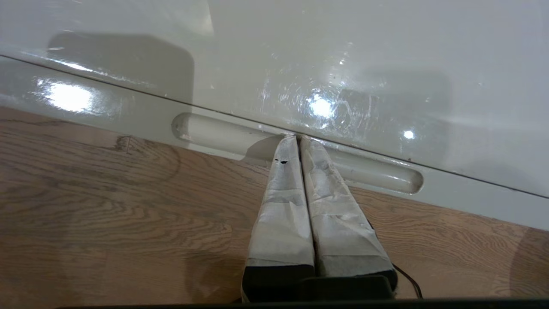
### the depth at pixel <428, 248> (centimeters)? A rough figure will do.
around 89 centimeters

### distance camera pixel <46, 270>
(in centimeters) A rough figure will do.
around 70 centimeters

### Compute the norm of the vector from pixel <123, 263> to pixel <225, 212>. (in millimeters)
around 297 millimeters

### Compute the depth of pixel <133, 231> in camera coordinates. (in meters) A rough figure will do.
around 0.72 meters

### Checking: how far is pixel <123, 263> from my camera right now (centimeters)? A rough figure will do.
around 73 centimeters

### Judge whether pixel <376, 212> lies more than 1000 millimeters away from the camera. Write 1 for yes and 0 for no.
0

